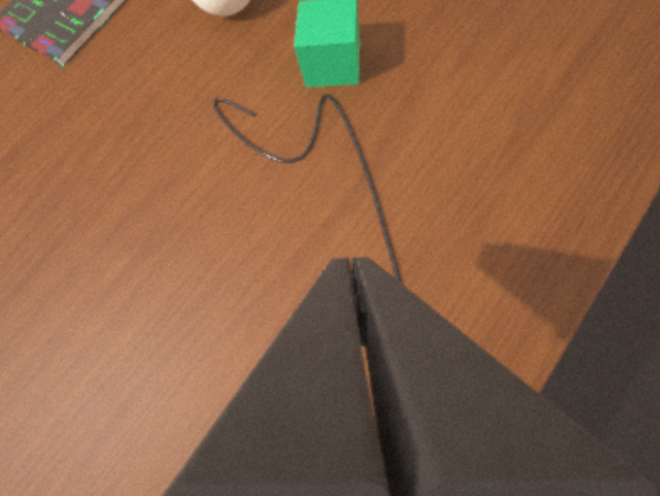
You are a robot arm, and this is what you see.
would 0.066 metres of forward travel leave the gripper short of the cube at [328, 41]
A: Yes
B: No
A
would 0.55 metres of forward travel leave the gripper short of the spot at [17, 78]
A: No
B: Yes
A
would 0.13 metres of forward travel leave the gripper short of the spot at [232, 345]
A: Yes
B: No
B
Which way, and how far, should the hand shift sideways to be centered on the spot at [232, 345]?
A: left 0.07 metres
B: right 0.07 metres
A
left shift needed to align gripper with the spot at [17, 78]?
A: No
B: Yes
B
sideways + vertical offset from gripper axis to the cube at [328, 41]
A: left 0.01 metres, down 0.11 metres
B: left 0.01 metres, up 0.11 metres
B
